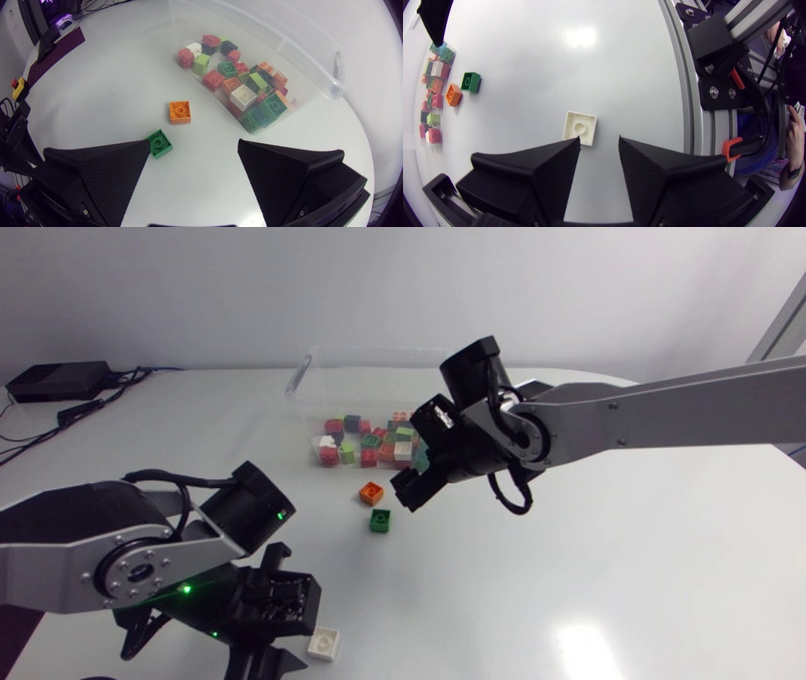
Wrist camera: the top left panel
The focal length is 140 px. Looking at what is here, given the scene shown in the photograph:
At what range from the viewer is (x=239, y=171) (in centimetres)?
20.1

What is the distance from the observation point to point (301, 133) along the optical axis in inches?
9.51

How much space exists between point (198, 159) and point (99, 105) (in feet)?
0.717

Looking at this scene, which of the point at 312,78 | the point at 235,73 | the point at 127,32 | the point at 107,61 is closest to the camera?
the point at 312,78

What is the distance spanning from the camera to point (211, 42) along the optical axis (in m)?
0.177

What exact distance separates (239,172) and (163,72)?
24.4 centimetres

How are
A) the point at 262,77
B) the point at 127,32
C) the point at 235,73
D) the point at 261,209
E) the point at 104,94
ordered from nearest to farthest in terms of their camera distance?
the point at 261,209
the point at 262,77
the point at 235,73
the point at 104,94
the point at 127,32

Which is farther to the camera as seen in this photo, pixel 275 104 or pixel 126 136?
pixel 126 136

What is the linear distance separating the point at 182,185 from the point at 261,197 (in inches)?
5.77

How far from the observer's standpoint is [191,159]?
20.8 cm

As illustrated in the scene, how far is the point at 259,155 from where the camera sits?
0.244ft

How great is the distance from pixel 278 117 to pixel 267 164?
0.120 m

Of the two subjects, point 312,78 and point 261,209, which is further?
point 312,78

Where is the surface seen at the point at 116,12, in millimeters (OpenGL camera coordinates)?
(-380, 452, -502)

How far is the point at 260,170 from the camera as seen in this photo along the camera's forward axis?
0.072 m

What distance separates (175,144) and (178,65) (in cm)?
17.7

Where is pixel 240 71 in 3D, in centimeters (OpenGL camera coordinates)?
(5.6, 4.3, -17.0)

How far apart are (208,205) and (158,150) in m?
0.111

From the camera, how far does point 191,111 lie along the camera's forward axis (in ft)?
0.824

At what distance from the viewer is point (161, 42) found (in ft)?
1.166

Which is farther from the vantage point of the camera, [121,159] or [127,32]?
[127,32]

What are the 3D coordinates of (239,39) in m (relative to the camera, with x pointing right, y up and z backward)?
(0.046, 0.069, -0.134)

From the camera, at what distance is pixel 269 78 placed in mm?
137
